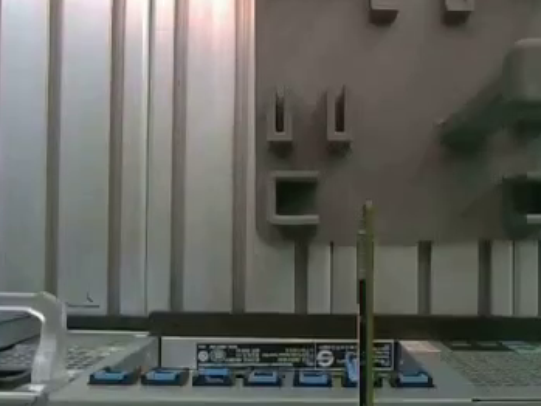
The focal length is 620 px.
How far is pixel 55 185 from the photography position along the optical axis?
0.402 meters

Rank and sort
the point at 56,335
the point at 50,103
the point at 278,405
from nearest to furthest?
1. the point at 278,405
2. the point at 56,335
3. the point at 50,103

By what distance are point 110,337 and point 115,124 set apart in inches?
5.30

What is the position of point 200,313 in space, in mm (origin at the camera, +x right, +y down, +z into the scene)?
(-42, 68, 375)

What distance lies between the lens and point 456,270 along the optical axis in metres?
0.386

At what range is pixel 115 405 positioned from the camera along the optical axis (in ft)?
0.732

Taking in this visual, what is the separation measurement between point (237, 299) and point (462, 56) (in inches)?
8.33

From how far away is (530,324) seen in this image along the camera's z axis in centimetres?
36.4

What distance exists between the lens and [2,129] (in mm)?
406

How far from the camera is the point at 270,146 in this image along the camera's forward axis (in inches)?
15.41

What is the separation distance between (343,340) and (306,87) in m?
0.160

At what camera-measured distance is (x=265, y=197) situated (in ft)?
1.275

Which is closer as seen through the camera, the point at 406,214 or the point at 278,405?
the point at 278,405

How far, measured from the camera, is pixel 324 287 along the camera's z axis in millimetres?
390

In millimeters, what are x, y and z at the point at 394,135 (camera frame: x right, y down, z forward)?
(79, -43, 388)

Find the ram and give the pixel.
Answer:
(368, 324)

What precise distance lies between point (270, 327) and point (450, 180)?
0.146m

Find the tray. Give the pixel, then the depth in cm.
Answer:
(414, 75), 39.0 cm

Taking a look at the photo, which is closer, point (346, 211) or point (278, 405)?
point (278, 405)
